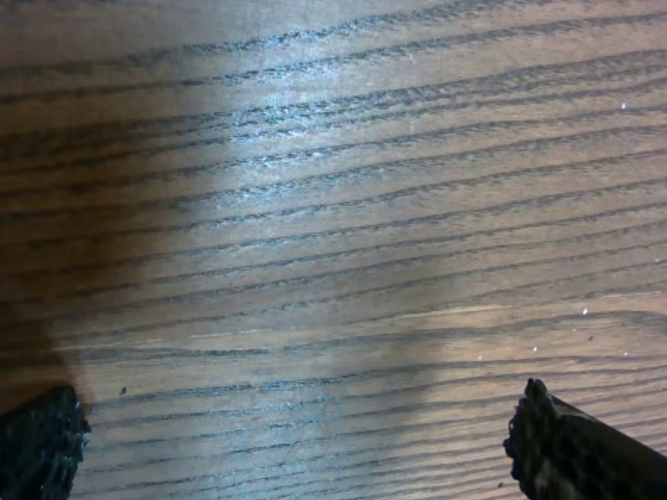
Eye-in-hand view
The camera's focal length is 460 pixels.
For the spot at <472, 325> and the spot at <70, 151>, which is farther from the camera?
The spot at <472, 325>
Distance of the spot at <432, 293> from the lens? Report lengths in inches.
4.7 in
What's the distance to the spot at <324, 137> from the camera position? Report lengths in inches.
3.9 in
What depth would a depth sensor at the camera report for the spot at <222, 398>? Report lengths in inches.
4.2 in
is the spot at <649, 380> nearer to camera compared to the spot at <166, 447>
Yes or no?
No
what's the real distance the spot at <222, 398> to the spot at <324, 137>
Report lengths in inches.
2.5 in
